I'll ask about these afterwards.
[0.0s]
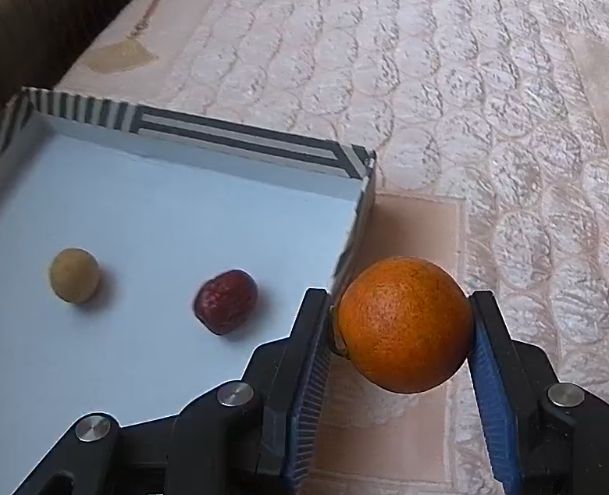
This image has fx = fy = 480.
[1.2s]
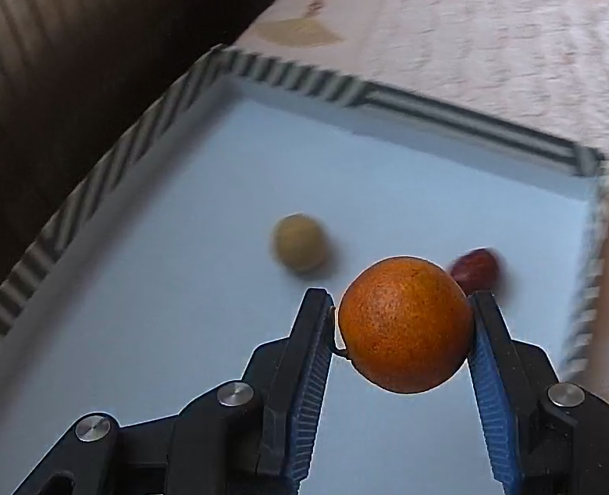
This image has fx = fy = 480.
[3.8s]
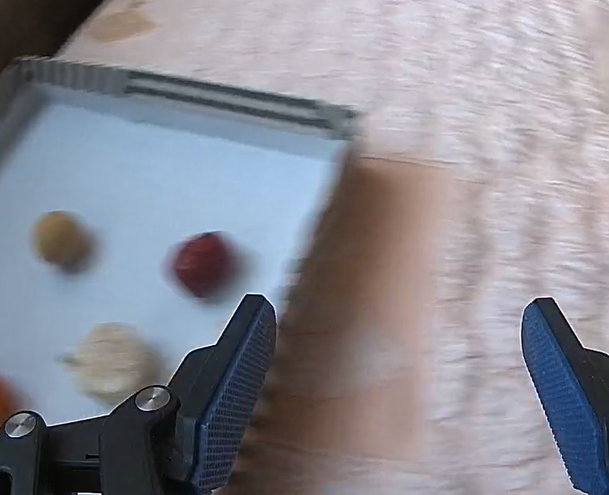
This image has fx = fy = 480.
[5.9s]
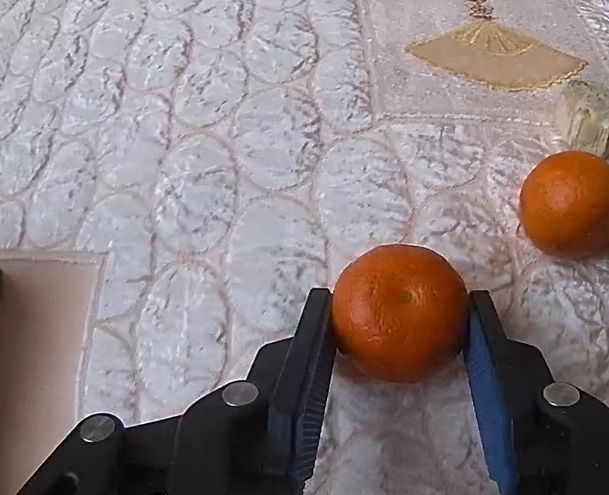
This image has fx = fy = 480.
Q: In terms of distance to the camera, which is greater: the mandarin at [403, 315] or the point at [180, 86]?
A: The point at [180, 86]
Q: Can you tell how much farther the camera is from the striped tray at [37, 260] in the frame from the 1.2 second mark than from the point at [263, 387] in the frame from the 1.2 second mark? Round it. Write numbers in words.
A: Eleven centimetres
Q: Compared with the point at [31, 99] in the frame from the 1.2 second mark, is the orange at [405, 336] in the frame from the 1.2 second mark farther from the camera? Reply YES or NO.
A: NO
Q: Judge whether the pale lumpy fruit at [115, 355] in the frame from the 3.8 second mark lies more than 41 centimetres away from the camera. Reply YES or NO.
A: NO
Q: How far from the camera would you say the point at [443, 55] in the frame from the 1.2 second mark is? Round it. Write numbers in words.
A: Thirty centimetres
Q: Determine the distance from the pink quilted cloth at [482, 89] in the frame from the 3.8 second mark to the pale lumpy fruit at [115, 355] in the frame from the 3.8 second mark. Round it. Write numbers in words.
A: Twenty-two centimetres
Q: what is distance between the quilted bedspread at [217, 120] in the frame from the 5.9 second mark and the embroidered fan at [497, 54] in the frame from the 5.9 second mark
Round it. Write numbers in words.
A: Twelve centimetres
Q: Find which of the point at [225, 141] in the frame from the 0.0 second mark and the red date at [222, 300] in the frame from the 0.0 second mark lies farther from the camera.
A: The point at [225, 141] in the frame from the 0.0 second mark
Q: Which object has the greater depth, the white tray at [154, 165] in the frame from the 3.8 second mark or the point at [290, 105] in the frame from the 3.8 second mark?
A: The white tray at [154, 165] in the frame from the 3.8 second mark
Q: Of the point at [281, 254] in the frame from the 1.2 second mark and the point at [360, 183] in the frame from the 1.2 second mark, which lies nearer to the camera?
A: The point at [281, 254] in the frame from the 1.2 second mark
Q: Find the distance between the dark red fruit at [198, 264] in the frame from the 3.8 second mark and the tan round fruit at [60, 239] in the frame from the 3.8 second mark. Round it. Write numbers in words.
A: Seven centimetres
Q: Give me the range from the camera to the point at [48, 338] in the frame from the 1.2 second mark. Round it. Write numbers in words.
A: Twenty-one centimetres
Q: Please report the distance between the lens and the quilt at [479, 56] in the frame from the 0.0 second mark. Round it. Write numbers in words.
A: Twenty-nine centimetres
